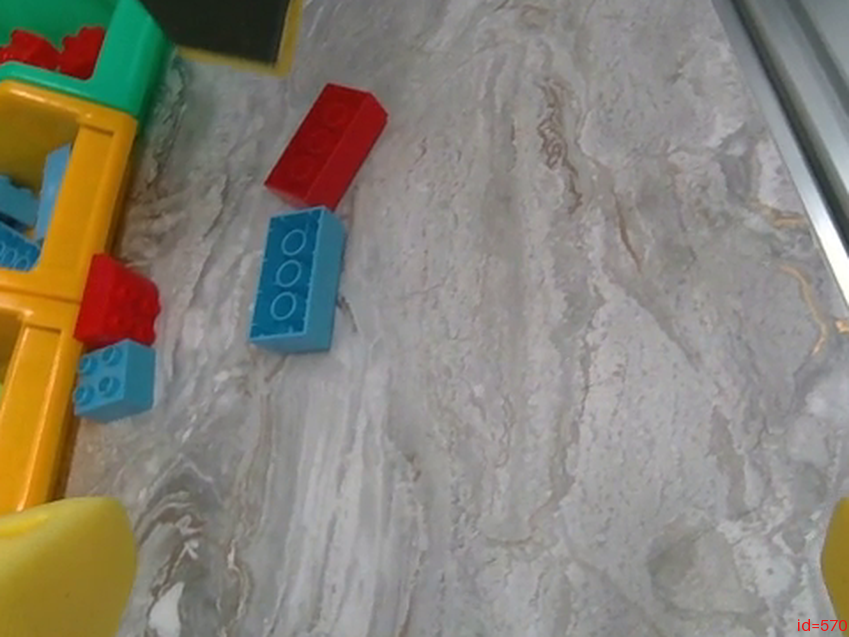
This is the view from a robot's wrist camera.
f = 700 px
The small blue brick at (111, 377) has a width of 0.04 meters.
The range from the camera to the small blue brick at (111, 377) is 0.33 meters.
